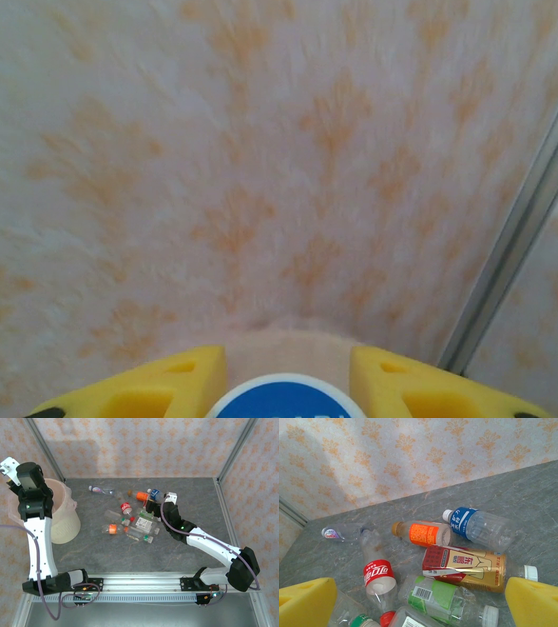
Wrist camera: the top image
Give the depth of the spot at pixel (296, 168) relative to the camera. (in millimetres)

Maybe 262 millimetres.

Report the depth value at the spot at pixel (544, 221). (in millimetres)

I'd estimate 502 millimetres.

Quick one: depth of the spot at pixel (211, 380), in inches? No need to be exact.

About 3 inches.

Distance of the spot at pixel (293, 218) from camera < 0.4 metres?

Yes

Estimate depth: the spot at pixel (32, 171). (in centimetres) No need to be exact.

18 centimetres or so.

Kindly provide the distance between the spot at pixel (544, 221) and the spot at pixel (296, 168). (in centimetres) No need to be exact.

~40 centimetres

